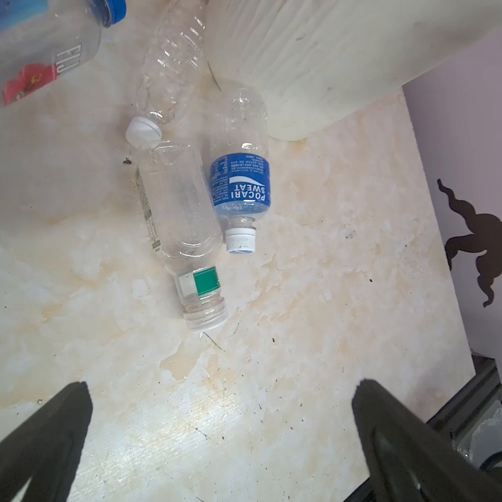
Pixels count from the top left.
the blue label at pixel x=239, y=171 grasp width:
59 millimeters
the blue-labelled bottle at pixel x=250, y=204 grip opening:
60 millimeters
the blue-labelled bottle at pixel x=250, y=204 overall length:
193 millimeters
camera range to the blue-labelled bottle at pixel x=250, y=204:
276 millimeters
